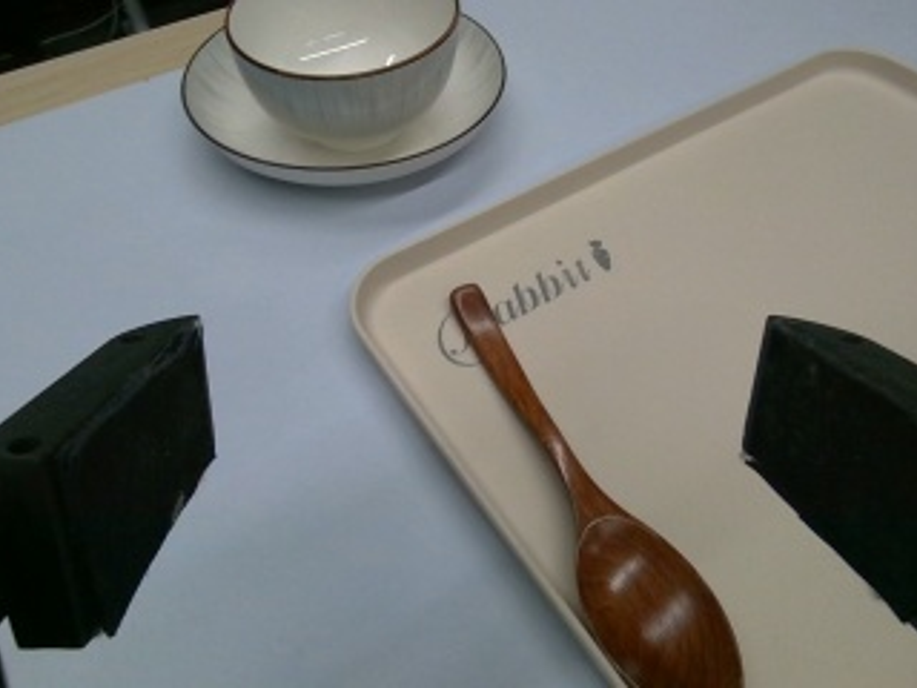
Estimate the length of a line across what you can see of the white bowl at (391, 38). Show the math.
Actual span ≈ 9.6 cm
Edges: (245, 74), (448, 74)
Apparent span = 448 - 245 = 203 px
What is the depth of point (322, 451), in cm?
24.4
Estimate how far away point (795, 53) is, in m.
0.41
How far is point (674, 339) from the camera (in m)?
0.27
